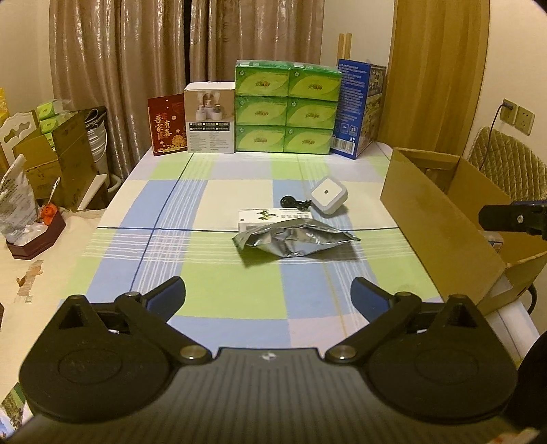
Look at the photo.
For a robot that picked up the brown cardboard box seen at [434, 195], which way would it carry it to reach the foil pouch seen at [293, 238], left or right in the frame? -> left
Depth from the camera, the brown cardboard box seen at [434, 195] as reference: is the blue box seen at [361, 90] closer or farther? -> farther
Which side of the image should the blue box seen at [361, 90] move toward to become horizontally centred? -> left
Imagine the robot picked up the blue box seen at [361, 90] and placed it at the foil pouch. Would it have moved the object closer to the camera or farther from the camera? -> closer
